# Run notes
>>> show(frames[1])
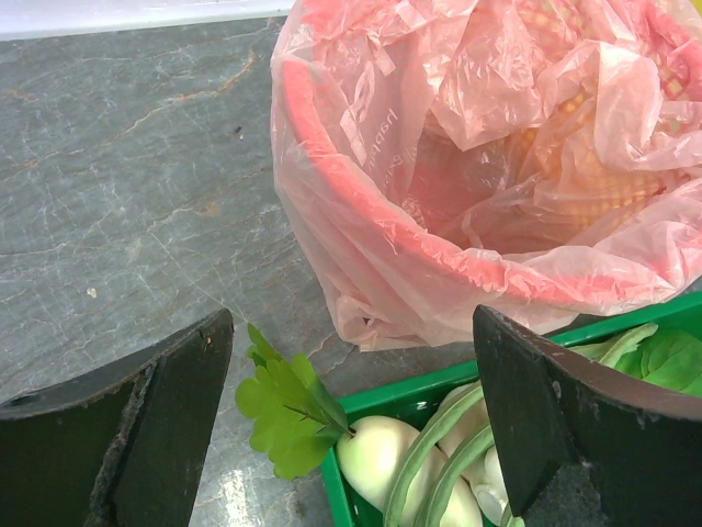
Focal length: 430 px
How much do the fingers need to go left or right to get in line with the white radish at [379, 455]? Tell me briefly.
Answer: Just about 0.6 inches right.
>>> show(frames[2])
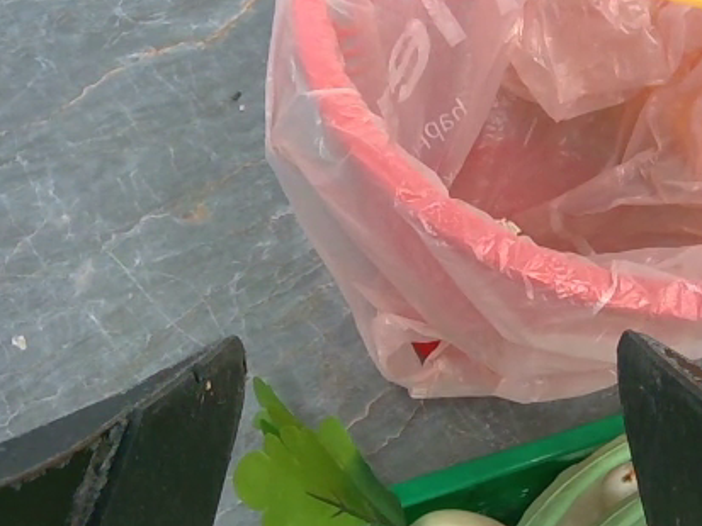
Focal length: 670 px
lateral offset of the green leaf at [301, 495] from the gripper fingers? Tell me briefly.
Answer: Close to 2.0 inches left.
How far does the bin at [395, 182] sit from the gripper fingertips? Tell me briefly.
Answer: approx 2.7 inches
